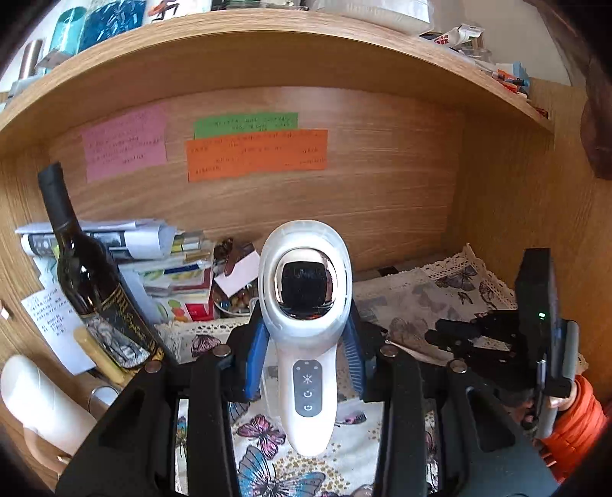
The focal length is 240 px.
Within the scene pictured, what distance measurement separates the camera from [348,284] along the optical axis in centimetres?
10.1

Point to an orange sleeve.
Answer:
(581,413)

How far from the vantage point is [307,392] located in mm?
97

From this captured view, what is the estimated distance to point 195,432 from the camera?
41mm

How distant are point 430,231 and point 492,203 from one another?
168mm

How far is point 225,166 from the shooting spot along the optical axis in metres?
0.31

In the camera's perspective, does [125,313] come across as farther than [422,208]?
No

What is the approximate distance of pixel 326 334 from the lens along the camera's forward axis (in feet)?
0.33

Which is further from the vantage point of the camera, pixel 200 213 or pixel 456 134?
pixel 456 134

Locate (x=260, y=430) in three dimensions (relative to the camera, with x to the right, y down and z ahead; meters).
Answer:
(-0.051, 0.203, 0.197)

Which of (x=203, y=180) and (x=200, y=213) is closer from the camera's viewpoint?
(x=203, y=180)

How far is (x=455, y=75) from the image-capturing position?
0.12 meters

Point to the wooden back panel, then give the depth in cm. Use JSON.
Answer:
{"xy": [383, 199], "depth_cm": 41.2}

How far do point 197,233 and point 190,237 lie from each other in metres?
0.02

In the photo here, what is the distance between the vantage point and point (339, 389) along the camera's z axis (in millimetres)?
248

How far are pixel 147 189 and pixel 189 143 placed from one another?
0.10 m

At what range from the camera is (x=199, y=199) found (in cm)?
32.0

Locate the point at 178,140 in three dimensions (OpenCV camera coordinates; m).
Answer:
(-0.177, -0.147, 0.265)

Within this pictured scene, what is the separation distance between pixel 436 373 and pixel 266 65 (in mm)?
230
